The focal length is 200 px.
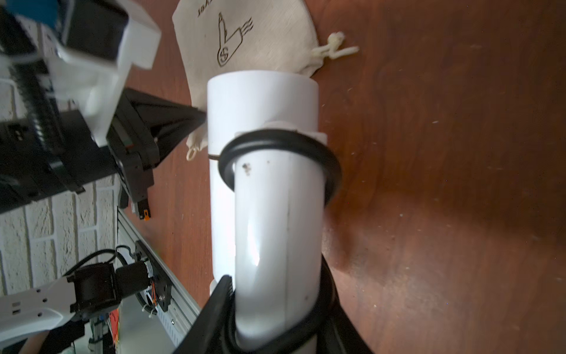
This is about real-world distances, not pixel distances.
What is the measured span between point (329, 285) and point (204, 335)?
4.7cm

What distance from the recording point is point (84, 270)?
0.395 m

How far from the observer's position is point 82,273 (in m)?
0.390

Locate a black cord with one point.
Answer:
(276, 138)

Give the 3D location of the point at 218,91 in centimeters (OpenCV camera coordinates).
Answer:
(-2.3, -3.2, 8.2)

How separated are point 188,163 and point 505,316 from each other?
0.362m

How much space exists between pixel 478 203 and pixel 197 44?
343 millimetres

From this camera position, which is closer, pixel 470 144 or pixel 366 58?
pixel 470 144

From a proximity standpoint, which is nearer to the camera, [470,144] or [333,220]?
[470,144]

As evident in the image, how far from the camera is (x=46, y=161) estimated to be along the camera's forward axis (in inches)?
6.10

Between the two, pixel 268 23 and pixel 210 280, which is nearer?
pixel 268 23

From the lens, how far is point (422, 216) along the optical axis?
0.134 meters

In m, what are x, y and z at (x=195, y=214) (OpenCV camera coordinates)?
(-0.133, 0.063, 0.333)

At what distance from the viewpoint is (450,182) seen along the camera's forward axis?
12.4 cm

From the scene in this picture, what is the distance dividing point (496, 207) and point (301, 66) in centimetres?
16.4

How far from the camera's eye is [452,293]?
0.127 metres

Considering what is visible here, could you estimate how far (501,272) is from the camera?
0.113 metres

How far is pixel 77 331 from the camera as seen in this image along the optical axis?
36.7 centimetres
